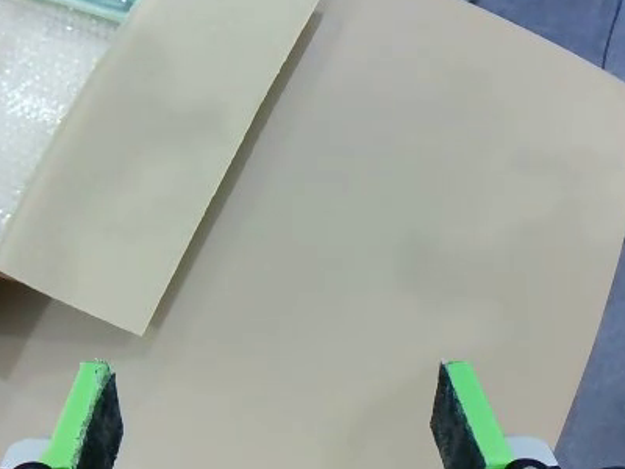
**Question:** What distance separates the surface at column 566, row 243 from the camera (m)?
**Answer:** 0.466 metres or so.

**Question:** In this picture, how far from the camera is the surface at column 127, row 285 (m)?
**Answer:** About 0.404 metres from the camera.

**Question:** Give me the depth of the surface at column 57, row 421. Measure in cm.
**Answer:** It's 42.0 centimetres away.

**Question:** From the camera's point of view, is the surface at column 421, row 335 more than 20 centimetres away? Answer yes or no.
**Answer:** yes

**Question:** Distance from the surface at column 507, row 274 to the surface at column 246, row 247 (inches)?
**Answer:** The distance is about 8.6 inches.

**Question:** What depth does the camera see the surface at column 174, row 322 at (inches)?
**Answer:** I'd estimate 17.3 inches.

